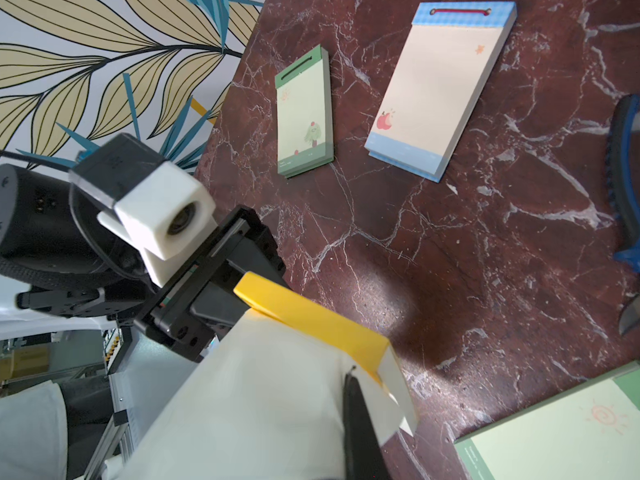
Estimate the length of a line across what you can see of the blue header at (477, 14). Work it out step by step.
True size ≈ 9.4 cm
Opposite edges: (415, 14), (514, 14)
Size in the image = 514 - 415 = 99 px
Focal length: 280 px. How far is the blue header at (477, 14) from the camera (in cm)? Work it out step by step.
Depth = focal length × true size / size in the image = 280 × 9.4 / 99 = 26.6 cm
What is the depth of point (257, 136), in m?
0.462
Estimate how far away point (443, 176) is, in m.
0.270
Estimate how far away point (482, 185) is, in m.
0.247
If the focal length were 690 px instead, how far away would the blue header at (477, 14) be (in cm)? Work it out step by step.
Depth = focal length × true size / size in the image = 690 × 9.4 / 99 = 65.5 cm
